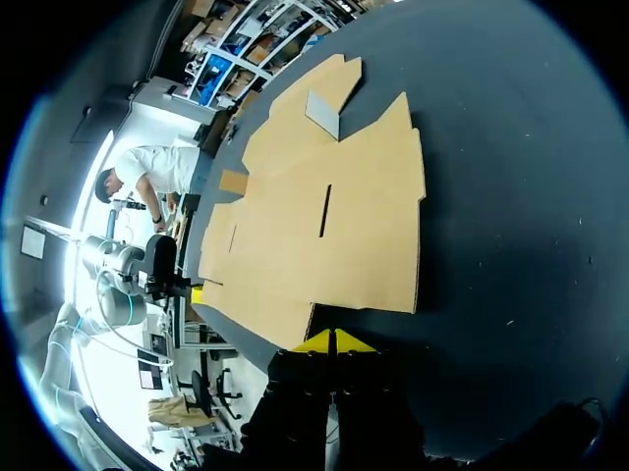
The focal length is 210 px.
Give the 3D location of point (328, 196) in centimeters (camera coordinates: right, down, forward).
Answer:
(-0.1, -4.1, 14.9)

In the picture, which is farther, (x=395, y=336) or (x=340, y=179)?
(x=340, y=179)

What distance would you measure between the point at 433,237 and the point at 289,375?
9.3cm

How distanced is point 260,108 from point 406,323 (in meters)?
0.561

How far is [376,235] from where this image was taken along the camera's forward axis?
0.374ft

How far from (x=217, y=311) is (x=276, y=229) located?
0.696 ft

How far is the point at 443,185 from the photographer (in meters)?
0.098

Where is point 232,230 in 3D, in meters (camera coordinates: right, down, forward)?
(-0.148, -0.033, 0.290)

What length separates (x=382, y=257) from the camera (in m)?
0.108

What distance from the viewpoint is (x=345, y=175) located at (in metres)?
0.144

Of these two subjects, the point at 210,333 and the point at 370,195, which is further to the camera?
the point at 210,333

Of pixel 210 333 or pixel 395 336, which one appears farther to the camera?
pixel 210 333

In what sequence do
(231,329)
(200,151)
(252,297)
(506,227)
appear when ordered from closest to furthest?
(506,227) → (252,297) → (231,329) → (200,151)

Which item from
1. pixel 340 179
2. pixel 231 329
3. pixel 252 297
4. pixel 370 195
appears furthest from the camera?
pixel 231 329

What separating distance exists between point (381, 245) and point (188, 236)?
4.700 ft

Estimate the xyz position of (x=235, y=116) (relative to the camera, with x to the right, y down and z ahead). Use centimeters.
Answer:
(-93.7, -134.9, 156.8)

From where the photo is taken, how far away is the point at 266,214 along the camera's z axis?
0.664 feet

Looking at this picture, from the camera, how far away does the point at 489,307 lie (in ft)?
0.235

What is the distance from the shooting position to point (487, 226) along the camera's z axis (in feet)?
0.259

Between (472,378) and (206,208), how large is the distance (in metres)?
0.652

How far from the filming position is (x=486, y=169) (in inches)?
3.20

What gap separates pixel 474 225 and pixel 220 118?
2504 millimetres

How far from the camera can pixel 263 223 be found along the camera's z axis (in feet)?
0.669
